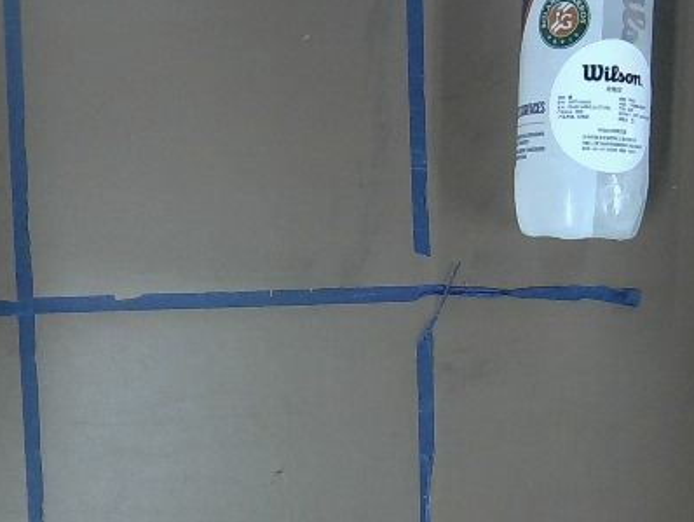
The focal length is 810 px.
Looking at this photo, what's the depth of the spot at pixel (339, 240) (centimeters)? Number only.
49.8
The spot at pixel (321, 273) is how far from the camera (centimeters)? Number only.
49.9
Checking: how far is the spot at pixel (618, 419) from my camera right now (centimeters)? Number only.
49.2
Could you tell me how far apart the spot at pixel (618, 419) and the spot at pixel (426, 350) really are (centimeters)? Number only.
12.8
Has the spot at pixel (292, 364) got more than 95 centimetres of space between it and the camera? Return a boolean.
false
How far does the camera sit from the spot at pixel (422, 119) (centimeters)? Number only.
49.5
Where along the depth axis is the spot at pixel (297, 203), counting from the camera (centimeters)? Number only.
49.9
